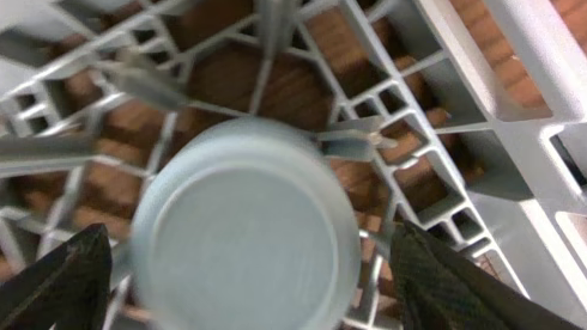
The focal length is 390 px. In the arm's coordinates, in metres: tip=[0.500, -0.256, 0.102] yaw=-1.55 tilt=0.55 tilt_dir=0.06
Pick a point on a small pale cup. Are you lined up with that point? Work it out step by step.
Small pale cup: at (244, 222)
Going straight down, the gripper lands at: (249, 255)
Error right in the image ≈ -0.002 m
Error up in the image ≈ 0.008 m
Image right, in the arm's axes = (cos(yaw), sin(yaw)) = (cos(-1.55), sin(-1.55)) = (0.021, -1.000)
Image up, in the arm's axes = (-sin(yaw), cos(yaw)) = (1.000, 0.021)
Move = error right × image right + error up × image up = -0.002 × (0.021, -1.000) + 0.008 × (1.000, 0.021) = (0.008, 0.002) m
Target = tip + move = (0.500, -0.256) + (0.008, 0.002) = (0.508, -0.254) m
Distance to move = √(0.008² + 0.002²) = 0.008 m
Lined up (within 0.02 m)? 0.008 < 0.02, so yes
